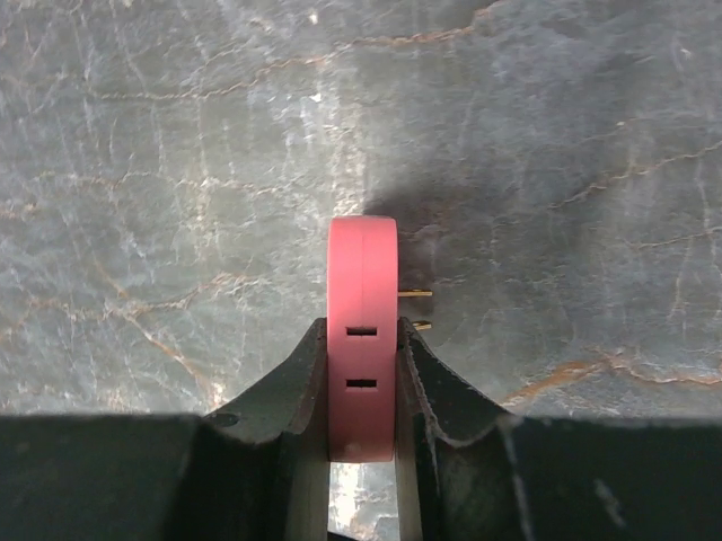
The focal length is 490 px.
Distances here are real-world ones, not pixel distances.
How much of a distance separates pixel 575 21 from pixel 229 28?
10.8 centimetres

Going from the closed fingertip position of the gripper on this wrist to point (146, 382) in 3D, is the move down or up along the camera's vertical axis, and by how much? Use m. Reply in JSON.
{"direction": "down", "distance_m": 0.037}

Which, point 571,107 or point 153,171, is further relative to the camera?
point 153,171

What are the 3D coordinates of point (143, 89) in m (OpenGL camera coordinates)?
(-0.081, 0.067, -0.182)

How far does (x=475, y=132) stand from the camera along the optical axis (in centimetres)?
14.7

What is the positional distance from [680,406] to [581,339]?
1.47 inches

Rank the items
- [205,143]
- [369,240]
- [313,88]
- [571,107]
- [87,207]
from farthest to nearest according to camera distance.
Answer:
[87,207] → [205,143] → [313,88] → [571,107] → [369,240]

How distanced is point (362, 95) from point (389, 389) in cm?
9.3

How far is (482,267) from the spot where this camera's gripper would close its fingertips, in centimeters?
4.5

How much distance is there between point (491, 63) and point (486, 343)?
9.0cm

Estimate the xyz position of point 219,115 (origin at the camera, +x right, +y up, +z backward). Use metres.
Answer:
(-0.050, 0.055, -0.175)

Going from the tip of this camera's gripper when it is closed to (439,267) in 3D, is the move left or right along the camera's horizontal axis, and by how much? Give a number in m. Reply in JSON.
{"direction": "right", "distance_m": 0.026}

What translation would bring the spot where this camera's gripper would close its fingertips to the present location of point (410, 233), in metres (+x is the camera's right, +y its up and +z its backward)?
(0.016, 0.030, -0.016)

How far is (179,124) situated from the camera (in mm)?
182

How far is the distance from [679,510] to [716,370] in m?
0.146

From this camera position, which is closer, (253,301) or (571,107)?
(571,107)

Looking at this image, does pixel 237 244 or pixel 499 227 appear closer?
pixel 499 227

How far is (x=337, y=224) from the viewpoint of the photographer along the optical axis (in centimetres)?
11.9

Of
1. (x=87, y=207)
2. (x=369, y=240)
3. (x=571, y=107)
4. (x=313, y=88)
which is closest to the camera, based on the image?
(x=369, y=240)

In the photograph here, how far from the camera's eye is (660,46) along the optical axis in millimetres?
124

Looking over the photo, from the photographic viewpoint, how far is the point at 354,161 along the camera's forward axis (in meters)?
0.163

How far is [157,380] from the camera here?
234 millimetres

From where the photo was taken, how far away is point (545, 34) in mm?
132

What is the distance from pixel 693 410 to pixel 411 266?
0.101 metres

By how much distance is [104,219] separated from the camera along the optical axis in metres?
0.211

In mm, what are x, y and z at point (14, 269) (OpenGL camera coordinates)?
(-172, 0, -243)

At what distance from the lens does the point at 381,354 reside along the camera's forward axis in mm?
115
